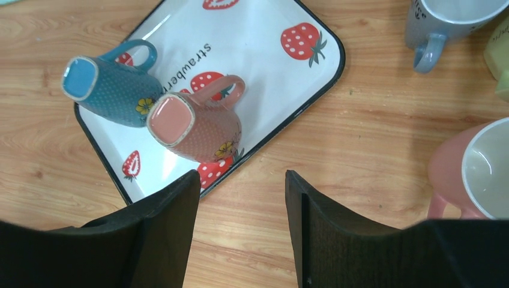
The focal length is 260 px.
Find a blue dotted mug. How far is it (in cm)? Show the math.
Pixel: (113, 88)
Edge pixels: (97, 114), (134, 39)
Size in pixels = √((134 - 97)² + (114 - 39)²) = 84 px
Physical size ≈ 10.6 cm
Depth = focal length · physical size / size in pixels = 260 · 10.6 / 84 = 32.8 cm
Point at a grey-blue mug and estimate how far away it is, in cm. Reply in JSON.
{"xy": [442, 20], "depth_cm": 21.2}
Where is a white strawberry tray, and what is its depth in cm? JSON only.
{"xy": [260, 40], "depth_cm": 34.4}
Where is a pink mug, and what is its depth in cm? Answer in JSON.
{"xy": [193, 122], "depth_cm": 24.6}
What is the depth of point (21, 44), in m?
0.479
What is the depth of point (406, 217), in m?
0.282
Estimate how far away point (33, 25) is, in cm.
47.4
